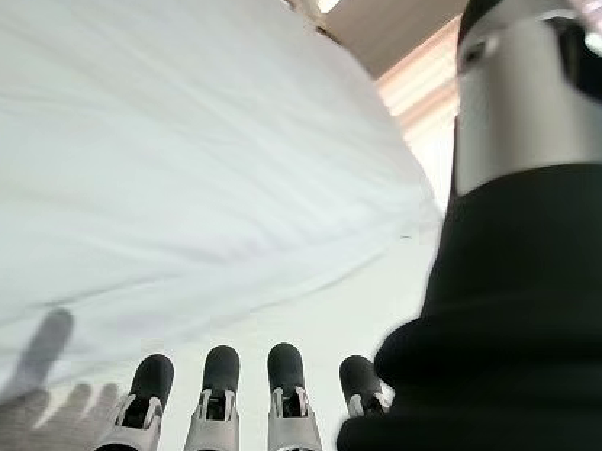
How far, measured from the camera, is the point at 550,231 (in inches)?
2.32

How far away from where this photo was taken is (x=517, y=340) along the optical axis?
0.05 m

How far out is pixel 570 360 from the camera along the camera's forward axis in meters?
0.05

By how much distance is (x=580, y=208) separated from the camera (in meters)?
0.06

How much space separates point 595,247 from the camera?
0.186 feet

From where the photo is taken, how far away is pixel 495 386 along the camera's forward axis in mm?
53

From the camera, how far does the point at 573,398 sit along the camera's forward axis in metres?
0.05

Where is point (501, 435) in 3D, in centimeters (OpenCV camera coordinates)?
(2.1, 2.3, 5.0)

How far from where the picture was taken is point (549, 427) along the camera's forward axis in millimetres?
50

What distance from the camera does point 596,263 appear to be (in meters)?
0.06
